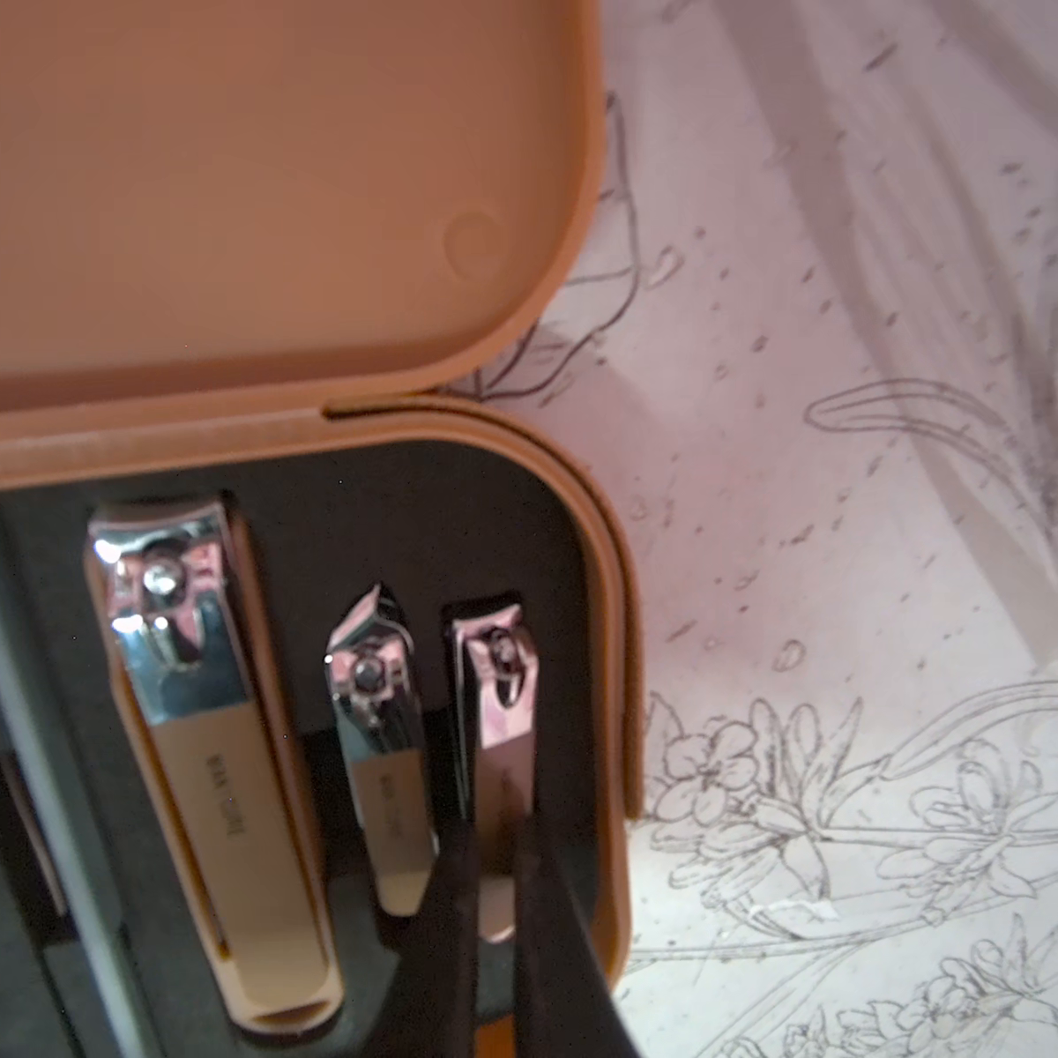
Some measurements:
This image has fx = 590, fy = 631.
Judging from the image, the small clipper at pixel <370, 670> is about 49 mm long.
